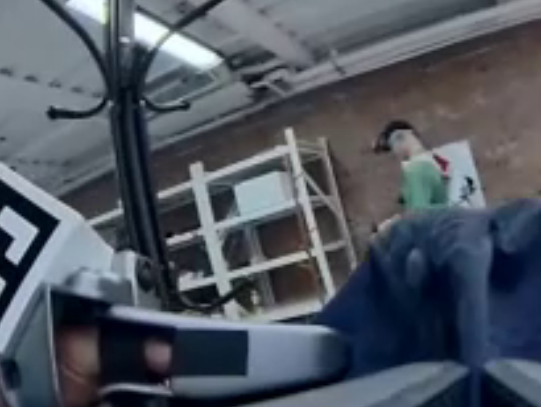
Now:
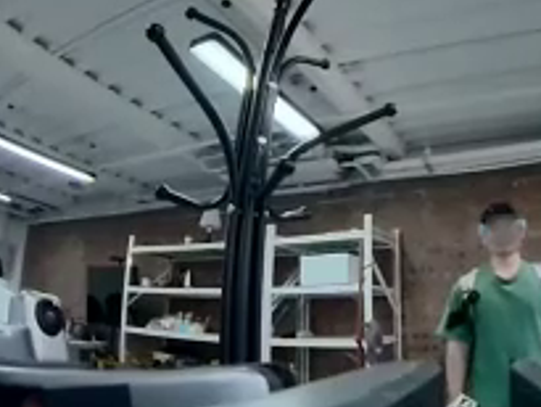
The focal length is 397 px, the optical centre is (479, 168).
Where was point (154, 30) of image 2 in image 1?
out of view
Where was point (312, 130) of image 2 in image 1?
[213, 58]
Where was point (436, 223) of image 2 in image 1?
[360, 123]
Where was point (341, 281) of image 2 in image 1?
[278, 200]
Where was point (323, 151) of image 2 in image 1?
[229, 77]
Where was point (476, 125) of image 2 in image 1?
[379, 19]
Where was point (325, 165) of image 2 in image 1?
[235, 90]
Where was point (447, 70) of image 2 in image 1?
out of view
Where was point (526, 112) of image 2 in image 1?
out of view
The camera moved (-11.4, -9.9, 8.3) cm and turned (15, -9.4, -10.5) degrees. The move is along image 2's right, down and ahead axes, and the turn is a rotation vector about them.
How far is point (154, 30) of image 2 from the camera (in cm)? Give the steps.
Match in image 1: out of view, so can't triangulate
Depth ~ 36.4 cm
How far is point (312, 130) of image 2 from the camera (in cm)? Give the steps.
Match in image 1: (213, 58)
Lens distortion: too large to triangulate
Depth ~ 269.7 cm
